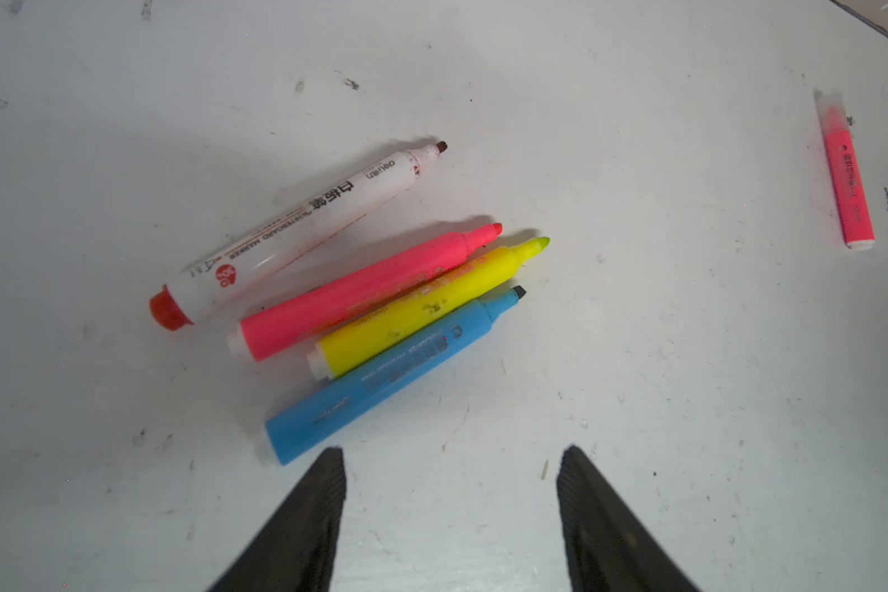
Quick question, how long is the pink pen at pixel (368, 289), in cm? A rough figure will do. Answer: 12 centimeters
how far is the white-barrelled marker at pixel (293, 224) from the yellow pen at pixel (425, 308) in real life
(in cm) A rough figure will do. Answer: 6 centimeters
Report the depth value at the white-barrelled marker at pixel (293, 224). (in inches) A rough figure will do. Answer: 6 inches
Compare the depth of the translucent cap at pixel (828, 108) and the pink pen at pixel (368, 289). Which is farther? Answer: the translucent cap
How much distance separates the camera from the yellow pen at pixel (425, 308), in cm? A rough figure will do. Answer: 16 centimeters
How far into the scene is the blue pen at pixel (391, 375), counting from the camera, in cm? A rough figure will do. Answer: 15 centimeters
